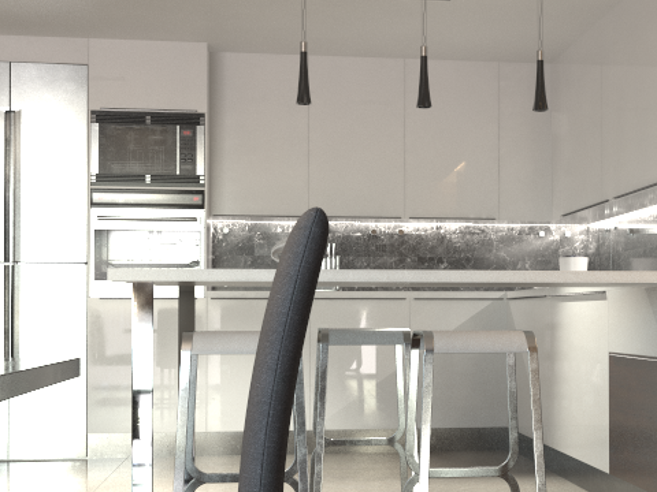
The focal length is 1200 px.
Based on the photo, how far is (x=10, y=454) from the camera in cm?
725

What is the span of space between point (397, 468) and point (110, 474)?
1.54m

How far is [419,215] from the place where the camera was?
7713mm

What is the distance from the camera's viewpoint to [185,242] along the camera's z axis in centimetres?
739

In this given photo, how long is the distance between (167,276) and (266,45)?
3.78 metres

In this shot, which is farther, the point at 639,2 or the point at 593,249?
the point at 593,249

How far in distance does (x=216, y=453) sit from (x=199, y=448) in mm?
108

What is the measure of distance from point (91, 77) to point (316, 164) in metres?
1.44

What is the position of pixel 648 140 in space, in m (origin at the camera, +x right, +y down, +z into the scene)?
(1.56, -0.52, 5.76)

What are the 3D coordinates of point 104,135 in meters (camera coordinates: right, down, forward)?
(-1.31, -0.65, 7.40)

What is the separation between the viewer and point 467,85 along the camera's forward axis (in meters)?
7.78

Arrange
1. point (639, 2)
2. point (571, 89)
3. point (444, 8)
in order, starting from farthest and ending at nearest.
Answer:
point (571, 89) → point (444, 8) → point (639, 2)

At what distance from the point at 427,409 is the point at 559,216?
423 centimetres

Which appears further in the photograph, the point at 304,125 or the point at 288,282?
the point at 304,125

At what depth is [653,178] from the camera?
5.67m

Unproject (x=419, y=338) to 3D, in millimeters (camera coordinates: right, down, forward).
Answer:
(295, 299, 3883)

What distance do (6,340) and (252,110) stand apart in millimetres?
2035

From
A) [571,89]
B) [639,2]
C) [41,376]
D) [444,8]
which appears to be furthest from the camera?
[571,89]

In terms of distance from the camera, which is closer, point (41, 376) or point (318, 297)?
point (41, 376)

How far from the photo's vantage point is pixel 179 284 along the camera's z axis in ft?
14.5

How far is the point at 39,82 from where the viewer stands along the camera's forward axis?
24.2 ft

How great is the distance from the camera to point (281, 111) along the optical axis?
771 cm

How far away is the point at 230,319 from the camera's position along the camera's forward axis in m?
7.36
